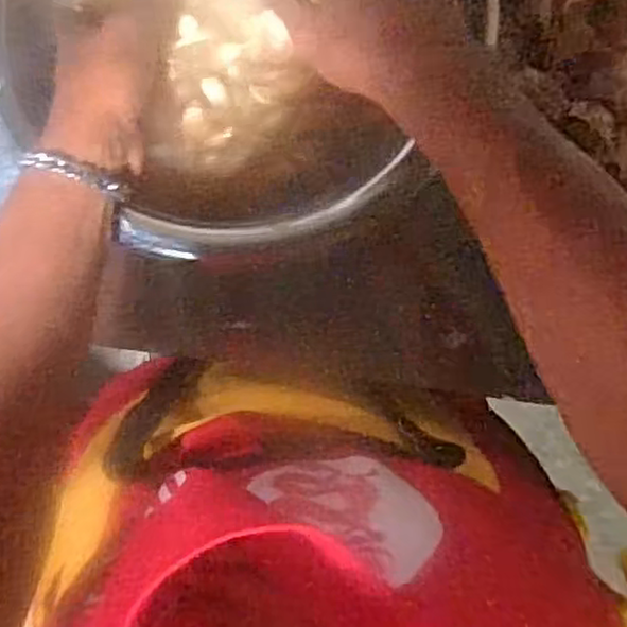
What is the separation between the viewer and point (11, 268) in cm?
33.1

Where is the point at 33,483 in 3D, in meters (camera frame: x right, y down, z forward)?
(-0.124, 0.073, 0.323)

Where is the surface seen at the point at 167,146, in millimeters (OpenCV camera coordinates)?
(-95, -108, 461)

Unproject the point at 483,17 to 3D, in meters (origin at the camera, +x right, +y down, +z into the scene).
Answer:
(0.091, -0.167, 0.422)

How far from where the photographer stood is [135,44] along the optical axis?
1.245 ft

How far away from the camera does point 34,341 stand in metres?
0.330

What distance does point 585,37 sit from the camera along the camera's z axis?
0.495 meters

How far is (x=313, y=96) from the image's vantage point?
0.473 m

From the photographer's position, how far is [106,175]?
36.3 cm

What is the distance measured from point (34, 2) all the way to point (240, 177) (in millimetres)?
175

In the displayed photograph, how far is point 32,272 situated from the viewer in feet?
1.101

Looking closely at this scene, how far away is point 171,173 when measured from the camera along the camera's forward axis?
0.462m

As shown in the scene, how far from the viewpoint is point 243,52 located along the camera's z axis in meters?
0.468
